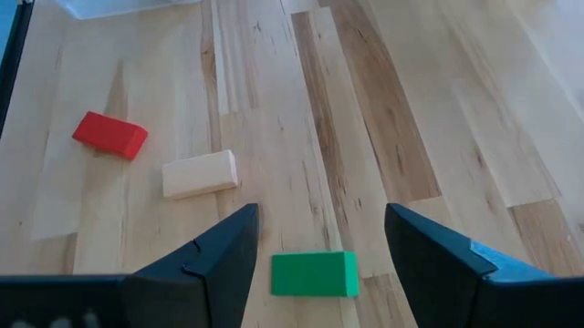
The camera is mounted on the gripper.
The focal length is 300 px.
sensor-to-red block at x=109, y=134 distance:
0.272 m.
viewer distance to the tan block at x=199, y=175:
0.250 m.
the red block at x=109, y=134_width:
0.033 m.
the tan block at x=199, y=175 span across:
0.033 m.
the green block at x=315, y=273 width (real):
0.030 m.
